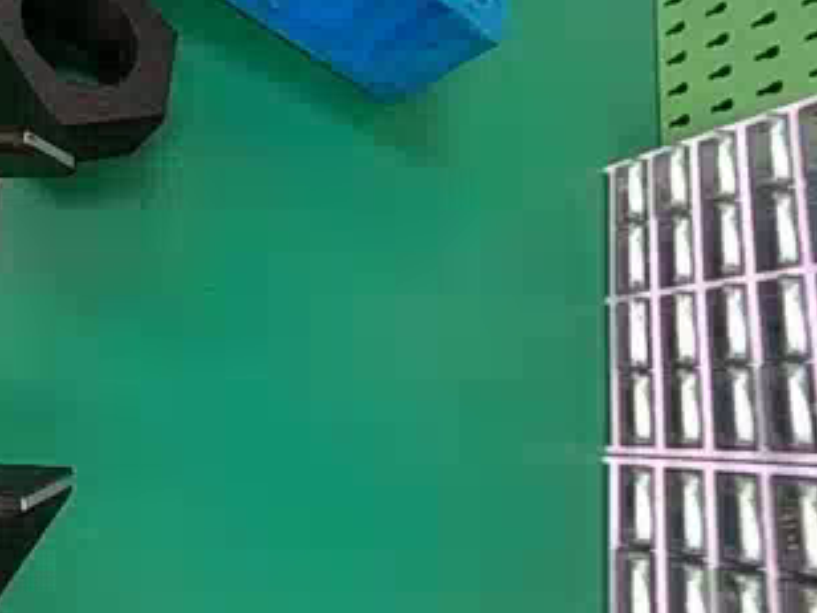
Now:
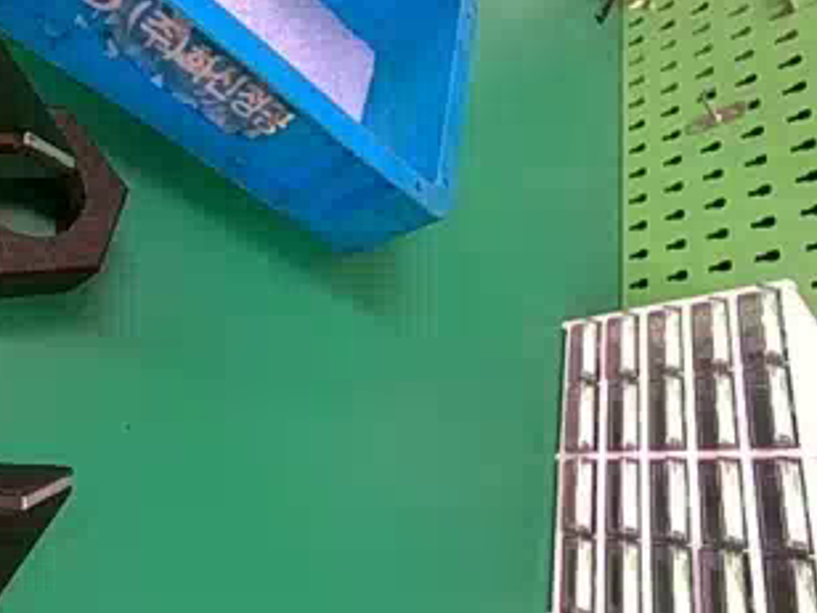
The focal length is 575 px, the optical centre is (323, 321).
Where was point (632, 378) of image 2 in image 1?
[684, 211]
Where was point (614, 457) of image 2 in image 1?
[667, 293]
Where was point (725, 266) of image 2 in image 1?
[776, 87]
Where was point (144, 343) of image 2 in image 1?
[210, 204]
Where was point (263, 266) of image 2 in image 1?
[312, 120]
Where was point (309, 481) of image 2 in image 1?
[381, 333]
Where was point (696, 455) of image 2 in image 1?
[755, 277]
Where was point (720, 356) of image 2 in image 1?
[780, 175]
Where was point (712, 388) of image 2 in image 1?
[771, 209]
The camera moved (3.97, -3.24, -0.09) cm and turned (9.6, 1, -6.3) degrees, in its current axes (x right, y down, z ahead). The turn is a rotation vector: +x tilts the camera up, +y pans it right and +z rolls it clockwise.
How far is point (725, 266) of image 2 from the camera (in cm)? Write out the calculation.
In image 1: (776, 87)
Lens distortion: small
Without the rotation = (776, 87) rotated by (-9.6, -1, 6.3) degrees = (757, 242)
Disparity in x = 757 - 725 = 32 px
Pixels from centre = 757 - 323 = 434 px
Depth = (focal length * move right - pixels from centre * move ahead) / disparity = (575 * 3.97 - 434 * (-0.09)) / 32 = (2282.75 - (-39.06)) / 32 = 2321.81 / 32 = 72.6 cm
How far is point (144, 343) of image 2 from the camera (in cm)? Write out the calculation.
In image 1: (210, 204)
Lens distortion: small
Without the rotation = (210, 204) rotated by (-9.6, -1, 6.3) degrees = (210, 290)
Disparity in x = 210 - 144 = 66 px
Pixels from centre = 210 - 323 = -113 px
Depth = (focal length * move right - pixels from centre * move ahead) / disparity = (575 * 3.97 - (-113) * (-0.09)) / 66 = (2282.75 - 10.17) / 66 = 2272.58 / 66 = 34.4 cm
